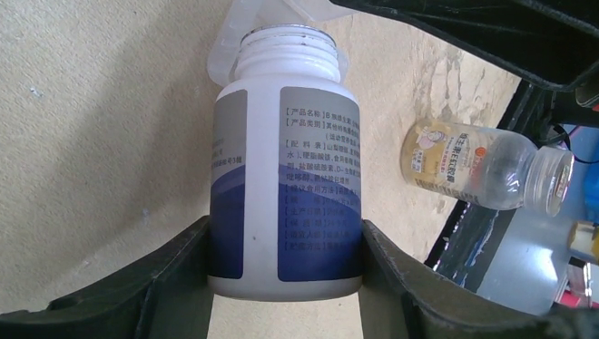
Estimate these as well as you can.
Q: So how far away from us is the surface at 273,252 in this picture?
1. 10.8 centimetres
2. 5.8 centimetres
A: 1
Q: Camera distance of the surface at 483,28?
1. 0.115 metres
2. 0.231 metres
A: 1
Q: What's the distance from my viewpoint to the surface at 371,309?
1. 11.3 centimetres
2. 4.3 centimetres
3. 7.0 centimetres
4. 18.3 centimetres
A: 1
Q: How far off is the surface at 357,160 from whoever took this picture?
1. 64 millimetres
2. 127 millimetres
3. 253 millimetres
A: 2
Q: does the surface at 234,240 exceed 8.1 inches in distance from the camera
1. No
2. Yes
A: 1
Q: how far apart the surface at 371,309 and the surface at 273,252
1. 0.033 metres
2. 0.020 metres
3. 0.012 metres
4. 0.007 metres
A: 1
